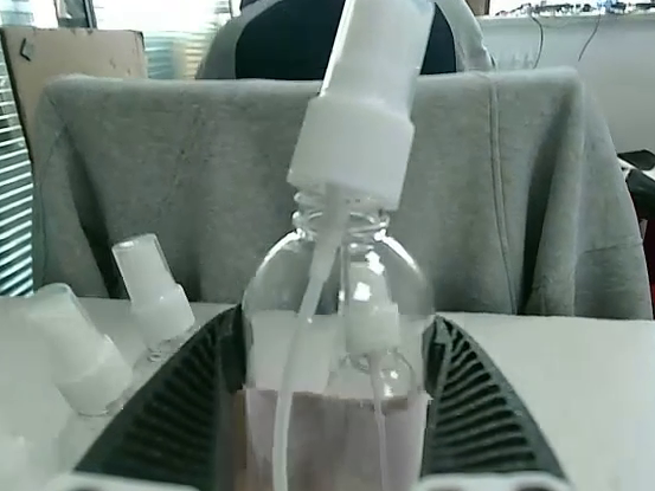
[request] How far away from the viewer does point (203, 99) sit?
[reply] 42.0 centimetres
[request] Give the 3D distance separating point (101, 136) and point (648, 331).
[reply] 48.8 centimetres
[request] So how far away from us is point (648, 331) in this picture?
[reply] 44.2 centimetres
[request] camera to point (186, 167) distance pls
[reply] 44.1 centimetres
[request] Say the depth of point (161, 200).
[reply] 46.1 centimetres
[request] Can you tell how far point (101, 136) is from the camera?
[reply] 45.6 centimetres
